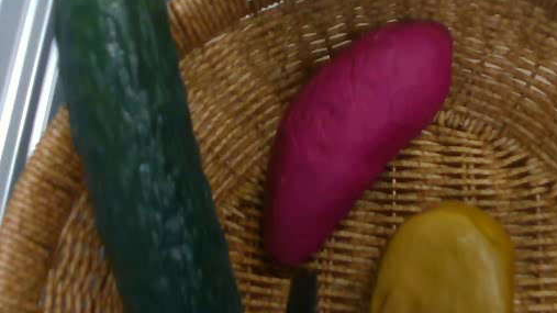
[request] How far should the jaws open to grab the magenta sweet potato at (352, 133)?
[A] 8.3 centimeters
[B] 4.5 centimeters
[reply] [B] 4.5 centimeters
[request] Quick check: how far is the magenta sweet potato at (352, 133) from the long dark green cucumber at (137, 161)?
[A] 26.9 centimeters
[B] 7.9 centimeters
[C] 49.6 centimeters
[D] 14.6 centimeters
[reply] [B] 7.9 centimeters
[request] Pick the farther one: the magenta sweet potato at (352, 133) or the long dark green cucumber at (137, 161).
[A] the long dark green cucumber
[B] the magenta sweet potato
[reply] [B] the magenta sweet potato
